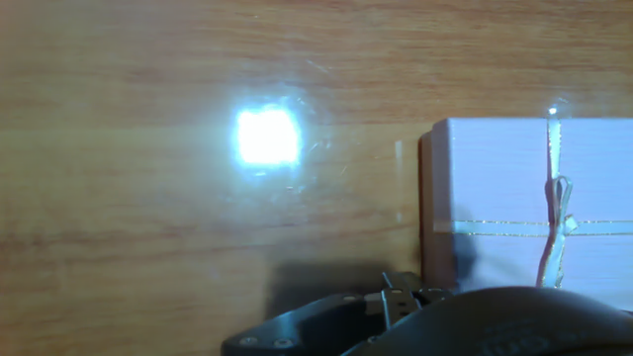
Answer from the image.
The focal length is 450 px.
Give me the direct distance from the spot at (215, 159) to the spot at (52, 89). In centimetres, please.
13.8

Tell me the distance from the viewpoint to the spot at (215, 159). In centimetres, please.
36.7

depth from camera for the spot at (267, 88)
In centimetres, please.
37.2

Depth of the spot at (195, 175) from the viewer (centimetres)?
36.6

depth from camera for the spot at (152, 205)
In centimetres, please.
36.2

The spot at (318, 284) — depth (centimetres)?
37.4

What's the distance to the spot at (601, 88) from the camera position (centimetres)?
40.0

